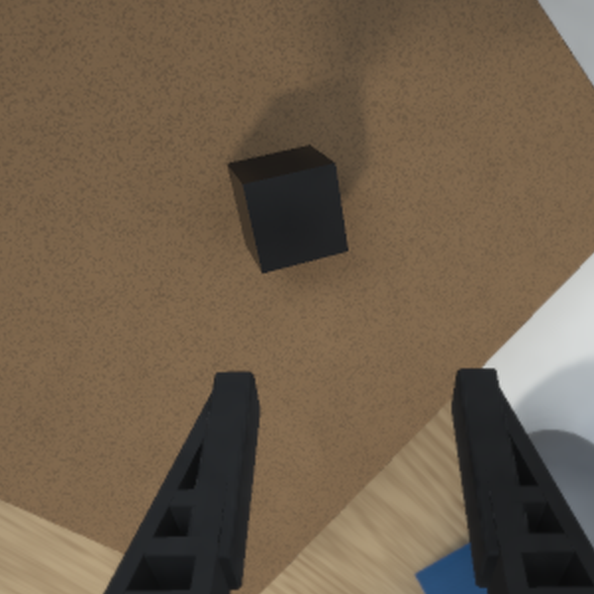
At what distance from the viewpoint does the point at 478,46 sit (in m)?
0.197

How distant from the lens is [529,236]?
0.226 metres

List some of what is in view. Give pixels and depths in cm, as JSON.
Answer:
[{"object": "box", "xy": [111, 125], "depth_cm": 18.1}, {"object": "cube", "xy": [290, 206], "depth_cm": 17.5}]

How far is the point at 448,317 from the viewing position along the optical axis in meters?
0.231

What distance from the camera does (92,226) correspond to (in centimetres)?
19.0

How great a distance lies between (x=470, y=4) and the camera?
0.191 meters

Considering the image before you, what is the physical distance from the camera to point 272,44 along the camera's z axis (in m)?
0.183

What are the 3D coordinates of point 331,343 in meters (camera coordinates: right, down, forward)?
(0.012, 0.016, 0.223)

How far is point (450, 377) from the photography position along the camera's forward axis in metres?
0.241

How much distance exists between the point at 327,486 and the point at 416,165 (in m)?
0.121

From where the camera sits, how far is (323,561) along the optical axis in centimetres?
35.4

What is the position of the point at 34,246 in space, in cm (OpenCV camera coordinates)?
(-7.0, -1.3, 18.8)
